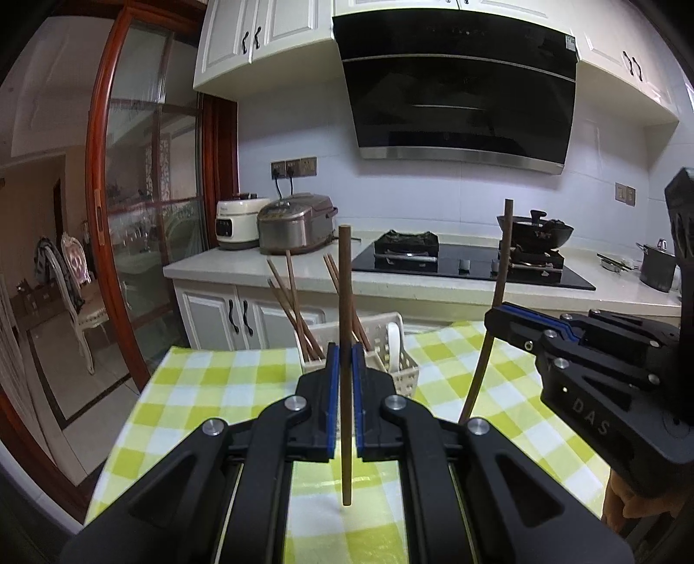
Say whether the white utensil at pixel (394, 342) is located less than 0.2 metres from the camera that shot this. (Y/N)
N

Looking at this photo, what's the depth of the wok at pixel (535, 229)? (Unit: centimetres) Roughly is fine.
67

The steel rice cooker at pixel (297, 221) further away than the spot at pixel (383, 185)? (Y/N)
N

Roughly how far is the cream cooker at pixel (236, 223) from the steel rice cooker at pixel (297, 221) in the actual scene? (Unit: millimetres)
327

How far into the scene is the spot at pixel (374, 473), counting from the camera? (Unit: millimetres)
276

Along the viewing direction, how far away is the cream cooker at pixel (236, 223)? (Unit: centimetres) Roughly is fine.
107

